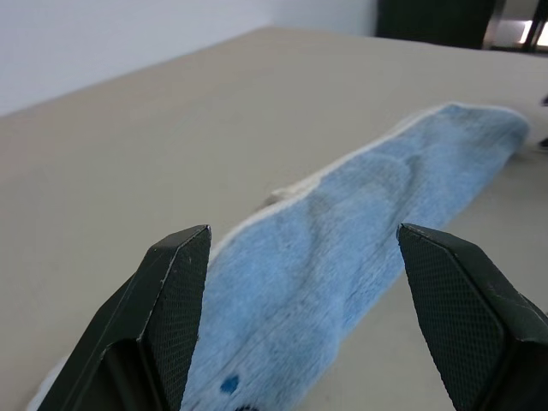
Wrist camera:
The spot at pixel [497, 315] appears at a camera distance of 6.2 cm.
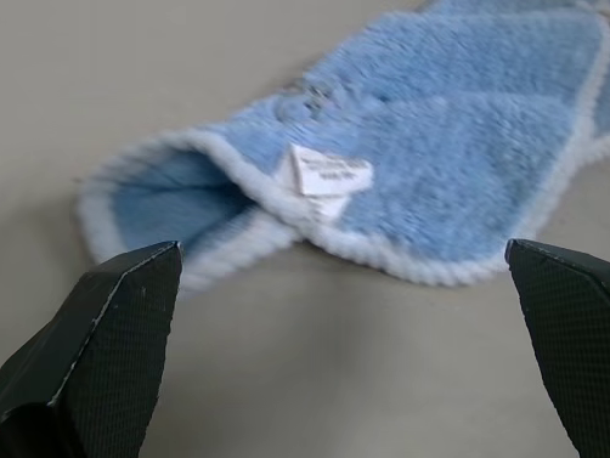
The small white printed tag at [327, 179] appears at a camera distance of 14.4 cm.
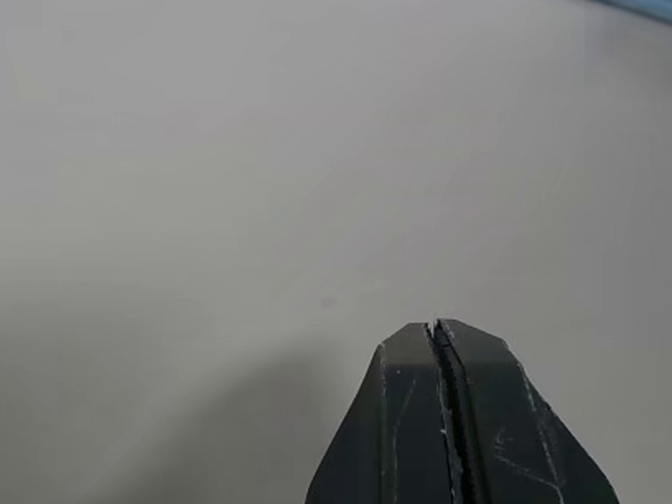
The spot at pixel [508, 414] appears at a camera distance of 6.7 cm.
